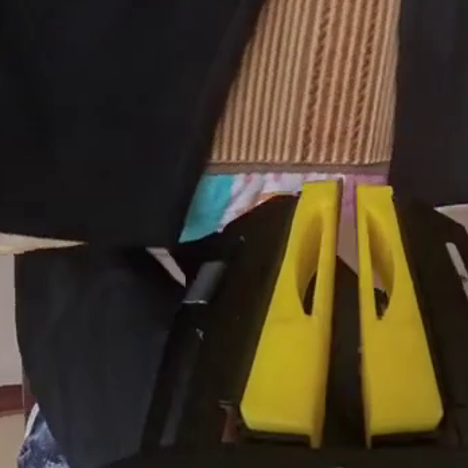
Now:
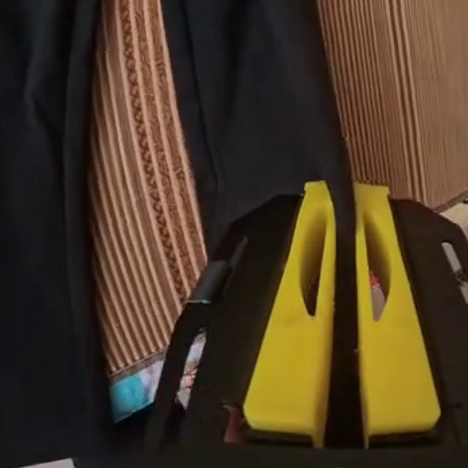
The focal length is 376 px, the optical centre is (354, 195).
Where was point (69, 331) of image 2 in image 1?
[192, 90]
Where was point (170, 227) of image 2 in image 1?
[328, 43]
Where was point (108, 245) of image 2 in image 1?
[270, 26]
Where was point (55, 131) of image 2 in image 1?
out of view
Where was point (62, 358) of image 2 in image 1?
[168, 118]
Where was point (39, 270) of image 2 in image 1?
[196, 11]
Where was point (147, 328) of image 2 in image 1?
[266, 131]
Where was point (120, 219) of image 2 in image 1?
[291, 9]
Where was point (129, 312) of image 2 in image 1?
[258, 104]
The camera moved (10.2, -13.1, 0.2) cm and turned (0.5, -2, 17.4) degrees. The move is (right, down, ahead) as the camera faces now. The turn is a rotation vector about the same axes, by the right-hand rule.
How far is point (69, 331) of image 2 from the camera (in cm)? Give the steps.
Same point in image 1: (192, 90)
Lens distortion: too large to triangulate
Depth by eye ~ 22.0 cm
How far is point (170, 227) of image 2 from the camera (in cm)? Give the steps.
Same point in image 1: (328, 43)
Lens distortion: too large to triangulate
Depth by eye ~ 27.9 cm
